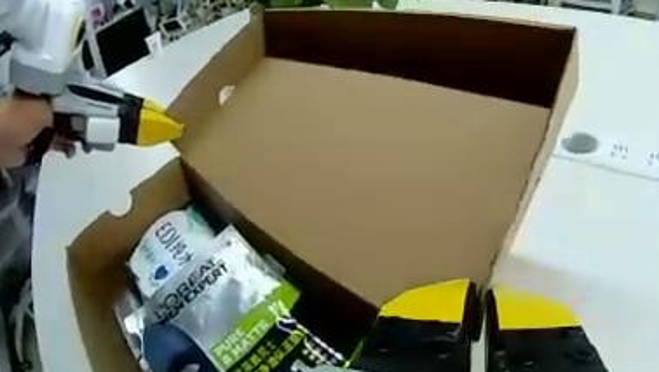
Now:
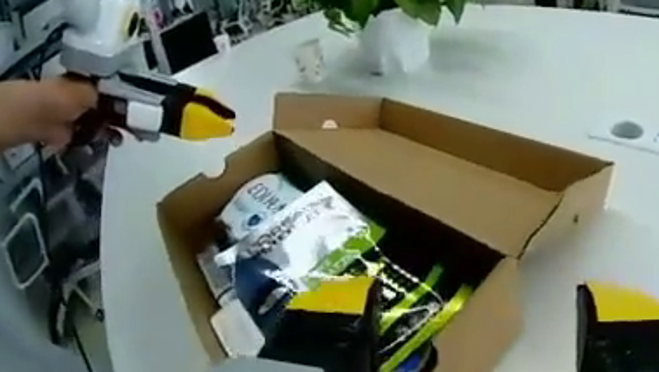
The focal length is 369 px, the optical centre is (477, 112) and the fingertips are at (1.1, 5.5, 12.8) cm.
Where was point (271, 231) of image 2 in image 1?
[177, 290]
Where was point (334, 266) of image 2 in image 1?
[247, 336]
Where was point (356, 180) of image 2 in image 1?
[259, 229]
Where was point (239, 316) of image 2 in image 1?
out of view
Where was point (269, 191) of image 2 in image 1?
[177, 233]
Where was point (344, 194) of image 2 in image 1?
[252, 243]
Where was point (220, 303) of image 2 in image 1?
[141, 365]
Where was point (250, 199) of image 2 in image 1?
[157, 244]
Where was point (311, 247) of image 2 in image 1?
[220, 312]
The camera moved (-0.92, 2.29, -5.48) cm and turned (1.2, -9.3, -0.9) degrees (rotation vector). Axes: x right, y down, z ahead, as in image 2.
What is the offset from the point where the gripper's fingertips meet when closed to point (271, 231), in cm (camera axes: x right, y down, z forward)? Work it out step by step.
Match in image 1: (177, 290)
Lens distortion: too large to triangulate
Estimated depth ≈ 23.4 cm
Right of the camera ≈ -15.4 cm
Down from the camera ≈ 8.9 cm
From the fingertips = (right, down, depth) - fingertips = (-15.4, 8.9, 23.4) - (1.1, 5.5, 12.8) = (-16.5, 3.4, 10.6) cm
Between the fingers? no
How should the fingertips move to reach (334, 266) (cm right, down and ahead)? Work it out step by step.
Match in image 1: (247, 336)
Lens distortion: too large to triangulate
Estimated depth ≈ 21.2 cm
Right of the camera ≈ -9.3 cm
Down from the camera ≈ 10.0 cm
From the fingertips = (right, down, depth) - fingertips = (-9.3, 10.0, 21.2) - (1.1, 5.5, 12.8) = (-10.4, 4.5, 8.4) cm
Between the fingers? no
